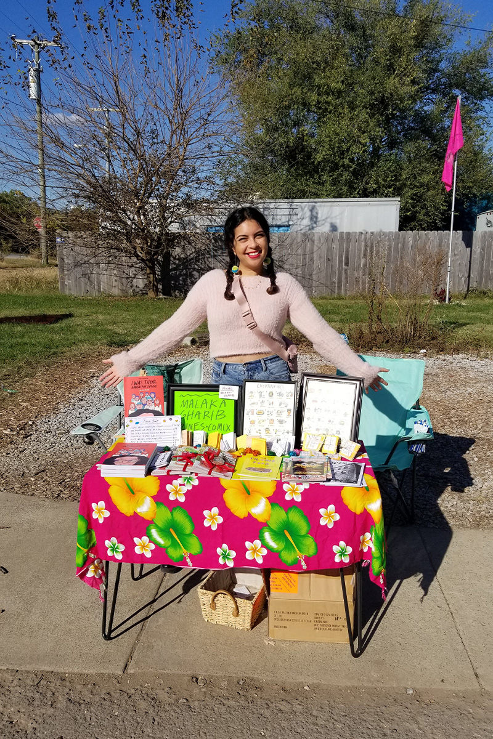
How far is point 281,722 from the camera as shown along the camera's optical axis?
2.30 metres

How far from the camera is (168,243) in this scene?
15195 millimetres

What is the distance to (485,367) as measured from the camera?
8031 mm

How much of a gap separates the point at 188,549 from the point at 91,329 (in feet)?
29.1

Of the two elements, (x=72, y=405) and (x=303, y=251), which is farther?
(x=303, y=251)

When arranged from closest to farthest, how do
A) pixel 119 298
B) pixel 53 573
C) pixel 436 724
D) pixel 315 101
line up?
pixel 436 724 → pixel 53 573 → pixel 119 298 → pixel 315 101

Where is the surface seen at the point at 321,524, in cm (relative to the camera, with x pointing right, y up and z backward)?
(32, -66, -246)

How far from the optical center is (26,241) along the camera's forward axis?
14.9 m

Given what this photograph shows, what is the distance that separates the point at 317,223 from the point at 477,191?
1045cm

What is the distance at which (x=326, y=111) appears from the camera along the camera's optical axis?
21.9m

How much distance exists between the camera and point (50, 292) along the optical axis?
17000 mm

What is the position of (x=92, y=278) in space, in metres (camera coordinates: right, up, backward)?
(-4.40, 2.59, -16.53)

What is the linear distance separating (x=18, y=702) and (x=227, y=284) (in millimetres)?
2112

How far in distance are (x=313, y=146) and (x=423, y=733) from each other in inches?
874

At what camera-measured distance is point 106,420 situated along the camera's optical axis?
3.87 metres

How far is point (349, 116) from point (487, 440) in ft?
60.9

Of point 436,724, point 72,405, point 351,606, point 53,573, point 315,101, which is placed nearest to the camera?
point 436,724

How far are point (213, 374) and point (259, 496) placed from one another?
97 cm

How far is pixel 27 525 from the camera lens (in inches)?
152

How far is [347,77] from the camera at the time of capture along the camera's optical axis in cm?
2128

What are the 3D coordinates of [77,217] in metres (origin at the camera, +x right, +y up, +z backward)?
(-4.23, 3.82, -14.50)

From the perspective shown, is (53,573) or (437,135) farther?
(437,135)

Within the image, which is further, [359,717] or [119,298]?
[119,298]
